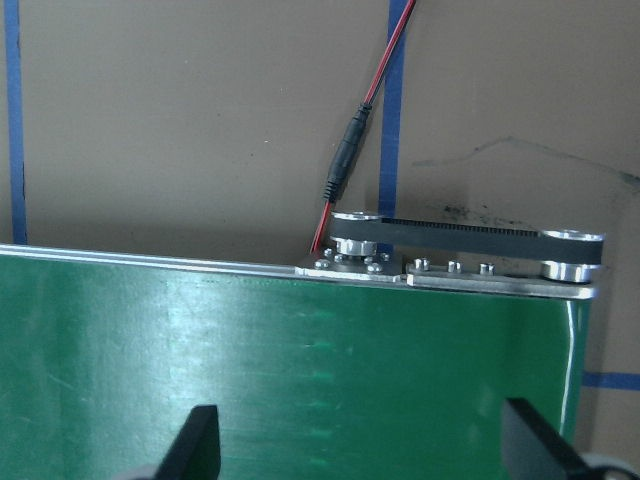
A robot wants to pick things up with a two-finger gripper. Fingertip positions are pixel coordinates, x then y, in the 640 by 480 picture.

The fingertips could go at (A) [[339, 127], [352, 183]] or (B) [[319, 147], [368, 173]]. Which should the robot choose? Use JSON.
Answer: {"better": "B", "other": "slips"}

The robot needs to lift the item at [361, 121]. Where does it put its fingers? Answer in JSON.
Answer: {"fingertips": [[319, 144], [371, 166]]}

